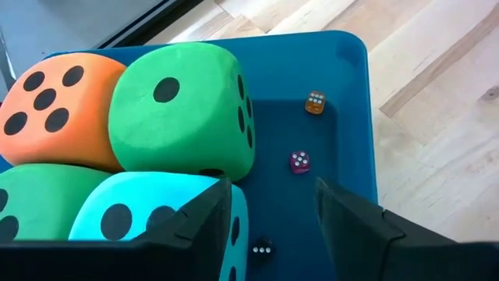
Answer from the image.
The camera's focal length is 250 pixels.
- Keeping the orange die at (54, 110) still, would the gripper need to go left to be in line with it? Yes or no?
- yes
- Which way — right or left — should the gripper move to line up with the blue tray at (297, 63)?
- right
- Which side is the orange die at (54, 110) on compared to the small red die at (299, 158) in the image, right or left?
- left
- On screen, must the orange die at (54, 110) move down or up to reach the blue tray at (297, 63)?
- up
- To head to the blue tray at (297, 63), should the small red die at (299, 158) move down or up in the image?
- up
